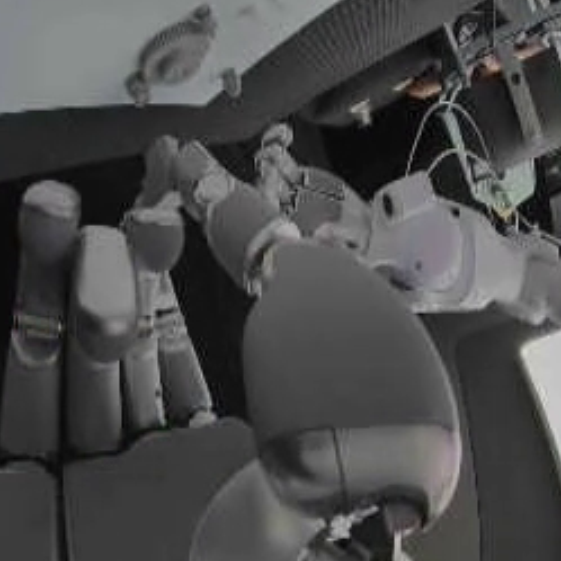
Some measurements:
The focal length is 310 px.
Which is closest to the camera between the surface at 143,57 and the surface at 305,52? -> The surface at 143,57
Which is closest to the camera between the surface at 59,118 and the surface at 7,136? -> The surface at 7,136
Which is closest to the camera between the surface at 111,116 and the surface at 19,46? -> The surface at 19,46
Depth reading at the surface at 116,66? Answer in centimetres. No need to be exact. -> ~19 cm
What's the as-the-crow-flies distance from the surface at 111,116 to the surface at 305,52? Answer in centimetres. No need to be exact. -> ~28 cm
